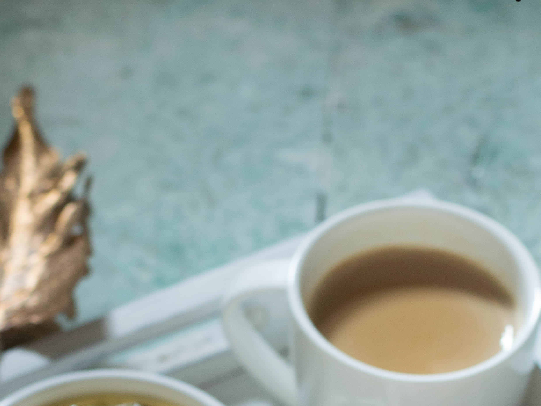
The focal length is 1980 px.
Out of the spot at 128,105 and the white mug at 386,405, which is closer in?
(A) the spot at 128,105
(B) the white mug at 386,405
(B)
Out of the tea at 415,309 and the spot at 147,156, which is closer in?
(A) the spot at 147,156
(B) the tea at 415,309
(B)
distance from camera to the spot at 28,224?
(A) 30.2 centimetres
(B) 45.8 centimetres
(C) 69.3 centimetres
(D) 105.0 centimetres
(C)
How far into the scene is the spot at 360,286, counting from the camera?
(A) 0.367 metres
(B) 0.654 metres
(B)
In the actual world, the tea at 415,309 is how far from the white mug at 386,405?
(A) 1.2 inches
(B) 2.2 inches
(B)
